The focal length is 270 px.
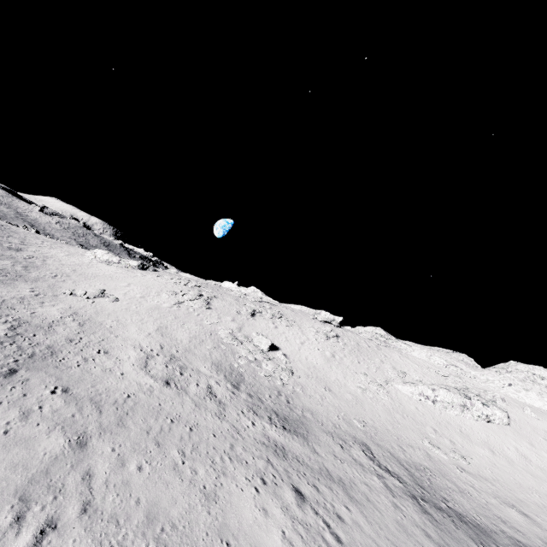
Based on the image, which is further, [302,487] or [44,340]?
[44,340]

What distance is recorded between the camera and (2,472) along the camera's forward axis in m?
9.35

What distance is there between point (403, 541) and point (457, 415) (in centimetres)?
2458

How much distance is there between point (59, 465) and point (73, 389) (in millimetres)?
5551

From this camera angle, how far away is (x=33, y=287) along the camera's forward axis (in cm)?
2988

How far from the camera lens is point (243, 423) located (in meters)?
18.1

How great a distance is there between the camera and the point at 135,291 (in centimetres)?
3906

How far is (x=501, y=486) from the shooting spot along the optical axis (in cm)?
2225

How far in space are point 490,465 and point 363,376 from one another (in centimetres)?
1356

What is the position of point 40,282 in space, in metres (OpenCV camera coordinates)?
(-27.25, 1.05, 32.00)

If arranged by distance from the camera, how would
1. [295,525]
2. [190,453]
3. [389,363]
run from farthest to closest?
[389,363] → [190,453] → [295,525]

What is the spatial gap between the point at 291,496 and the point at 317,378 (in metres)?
18.8

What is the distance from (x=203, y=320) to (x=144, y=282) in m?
15.7

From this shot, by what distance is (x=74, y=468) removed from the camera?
10.5 meters

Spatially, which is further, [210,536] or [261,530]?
[261,530]

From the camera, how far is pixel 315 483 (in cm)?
1463

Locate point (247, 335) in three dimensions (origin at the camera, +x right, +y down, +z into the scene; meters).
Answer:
(-3.36, 7.99, 35.28)

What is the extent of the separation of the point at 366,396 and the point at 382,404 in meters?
1.81

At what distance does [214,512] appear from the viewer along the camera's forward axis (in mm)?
10719

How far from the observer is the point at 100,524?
888 centimetres

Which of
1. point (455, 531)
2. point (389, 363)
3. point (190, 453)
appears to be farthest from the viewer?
point (389, 363)

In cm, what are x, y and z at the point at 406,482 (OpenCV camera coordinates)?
(897, 1411, 1847)
